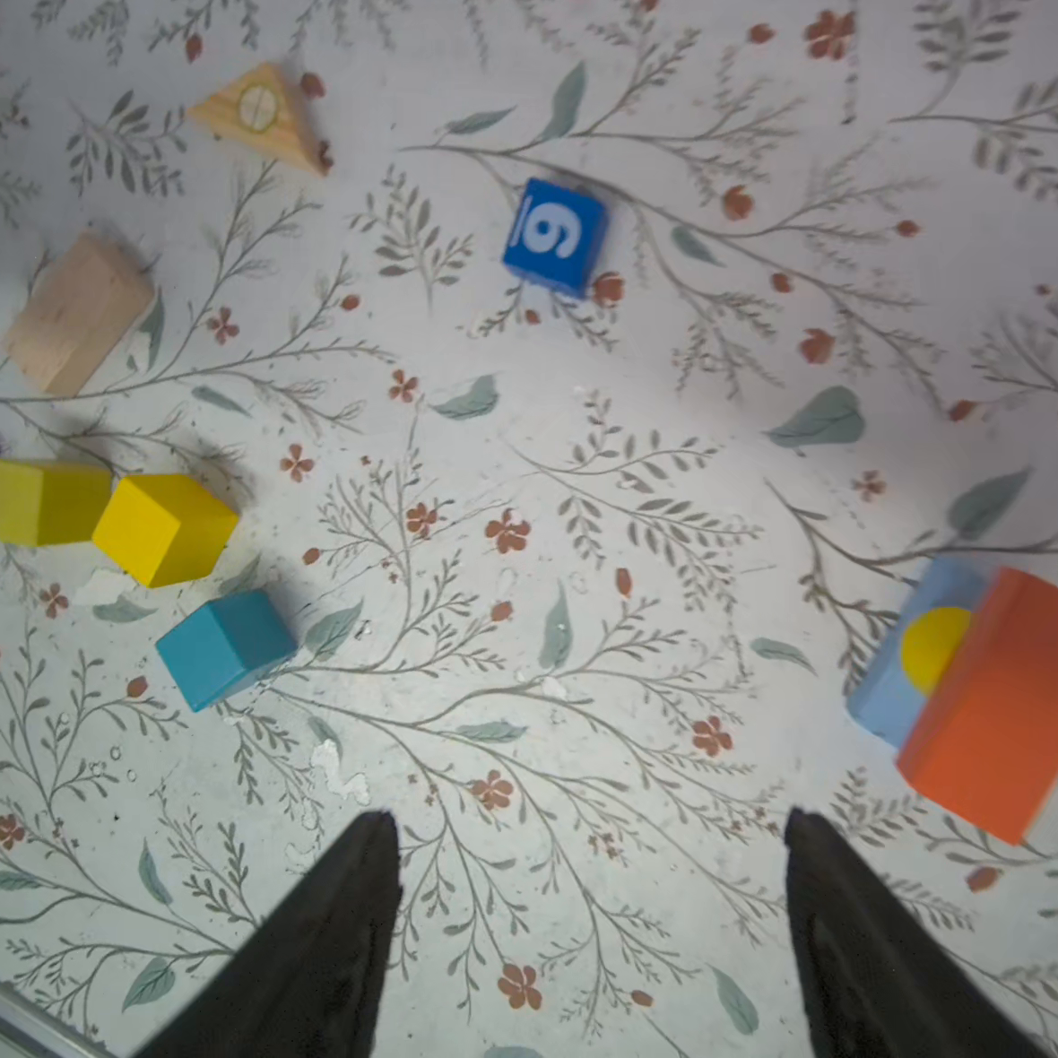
Q1. Is the blue cube at [559, 222] too wide to grasp if the fingers open to 2.1 cm?
A1. Yes.

Q2. answer left or right: which way must the orange block at [1019, 693] move to be horizontally centred in the image?
A2. left

Q3. Given that the blue cube at [559, 222] won't move, must the orange block at [1019, 693] go left or right to reach it?
A3. left

Q4. Given the blue cube at [559, 222], is the light blue block at [888, 701] left or right of it in the image?
A4. right

Q5. If the robot picked up the light blue block at [888, 701] and carried it over to the blue cube at [559, 222], would it move up or down in the image?
A5. up

